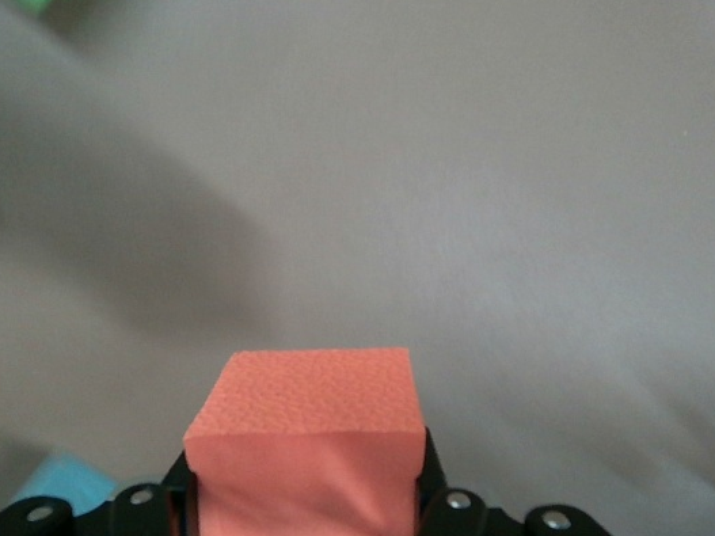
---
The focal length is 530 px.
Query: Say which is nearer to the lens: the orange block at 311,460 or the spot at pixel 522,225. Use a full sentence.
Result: When the orange block at 311,460 and the spot at pixel 522,225 are compared by distance to the camera, the closer is the orange block at 311,460.
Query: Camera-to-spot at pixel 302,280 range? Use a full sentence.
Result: The spot at pixel 302,280 has a depth from the camera of 11.8 in.
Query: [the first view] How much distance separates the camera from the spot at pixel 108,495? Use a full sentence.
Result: The distance between the lens and the spot at pixel 108,495 is 11.8 in.
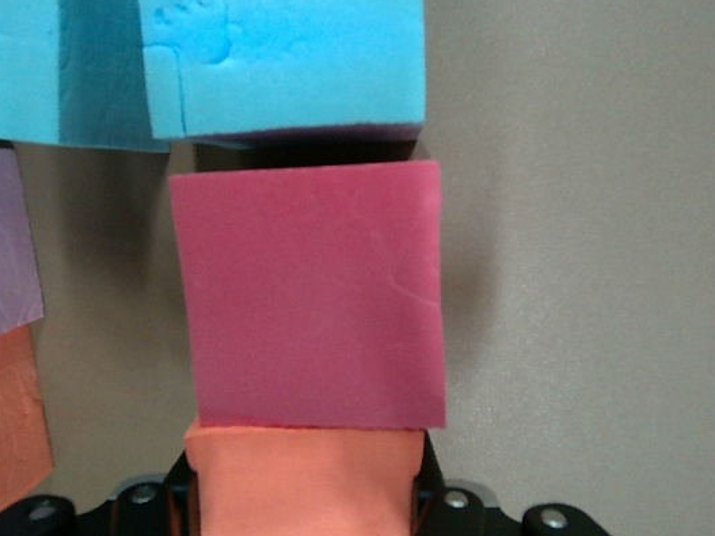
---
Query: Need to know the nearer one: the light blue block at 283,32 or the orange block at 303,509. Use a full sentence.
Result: Comparing the light blue block at 283,32 and the orange block at 303,509, the smaller distance from the camera belongs to the light blue block.
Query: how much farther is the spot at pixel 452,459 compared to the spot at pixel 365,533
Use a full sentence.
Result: In this image, the spot at pixel 452,459 is behind the spot at pixel 365,533 by roughly 1.9 in.
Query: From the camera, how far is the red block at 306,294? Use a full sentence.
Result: The estimated depth of the red block at 306,294 from the camera is 4.6 in.
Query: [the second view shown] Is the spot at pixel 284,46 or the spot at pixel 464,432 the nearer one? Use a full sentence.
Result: Of the spot at pixel 284,46 and the spot at pixel 464,432, the camera is closer to the spot at pixel 284,46.
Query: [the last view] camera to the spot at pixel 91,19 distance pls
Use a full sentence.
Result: The photo places the spot at pixel 91,19 at a depth of 4.5 in.
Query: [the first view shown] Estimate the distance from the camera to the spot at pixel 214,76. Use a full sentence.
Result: By my estimate, the spot at pixel 214,76 is 10.5 in from the camera.
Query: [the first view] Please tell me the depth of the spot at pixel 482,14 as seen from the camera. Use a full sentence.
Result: The distance between the lens and the spot at pixel 482,14 is 11.1 in.
